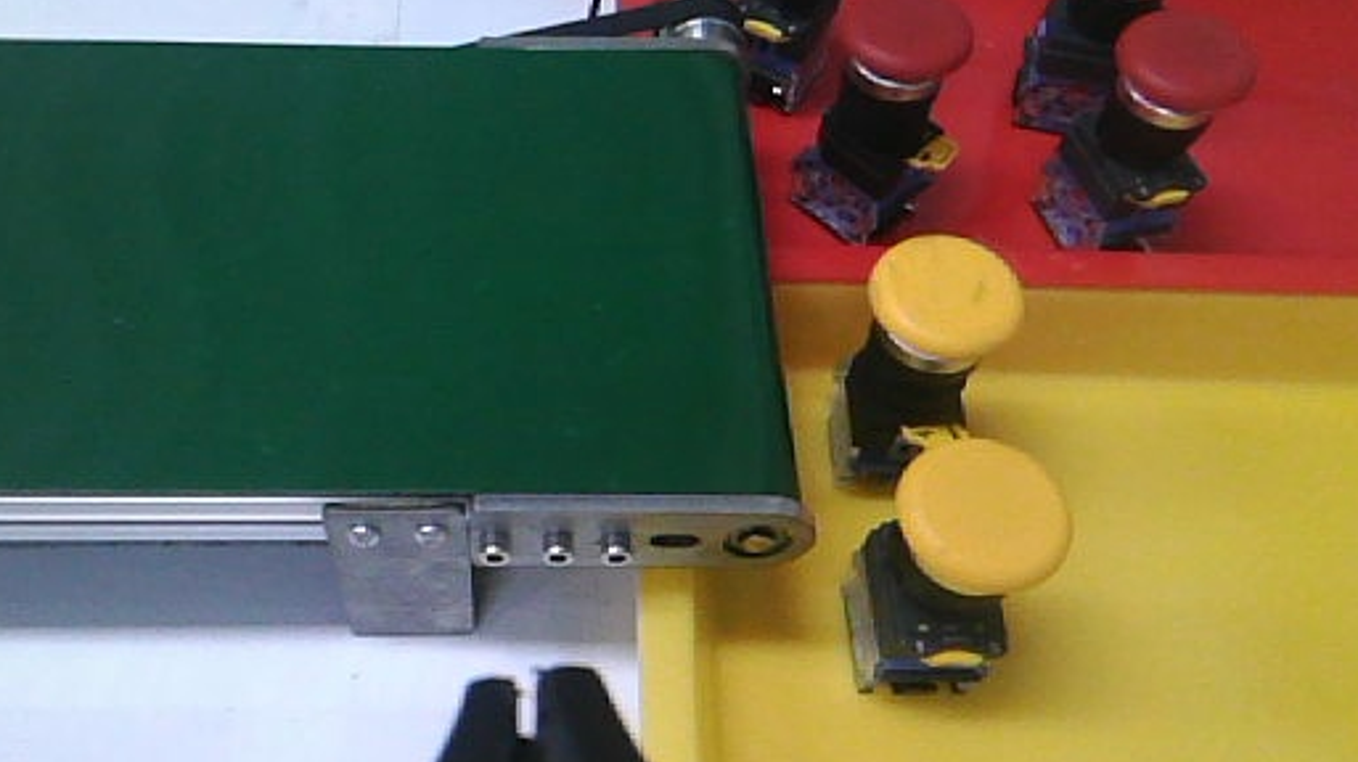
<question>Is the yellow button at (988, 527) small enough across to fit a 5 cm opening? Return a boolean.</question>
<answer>True</answer>
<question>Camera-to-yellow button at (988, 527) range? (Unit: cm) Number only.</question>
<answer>28.6</answer>
